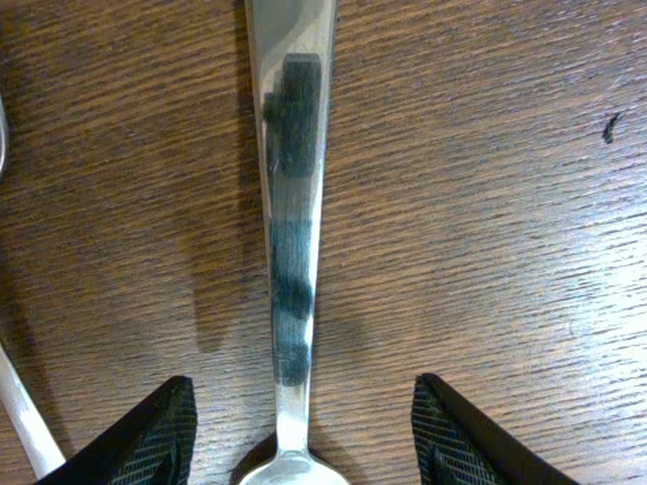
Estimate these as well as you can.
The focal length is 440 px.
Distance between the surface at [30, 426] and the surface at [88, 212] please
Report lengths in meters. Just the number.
0.061

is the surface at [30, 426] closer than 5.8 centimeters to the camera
No.

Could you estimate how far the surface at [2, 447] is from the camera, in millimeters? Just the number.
113

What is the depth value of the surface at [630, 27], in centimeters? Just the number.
8.7

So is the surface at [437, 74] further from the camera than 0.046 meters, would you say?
Yes.

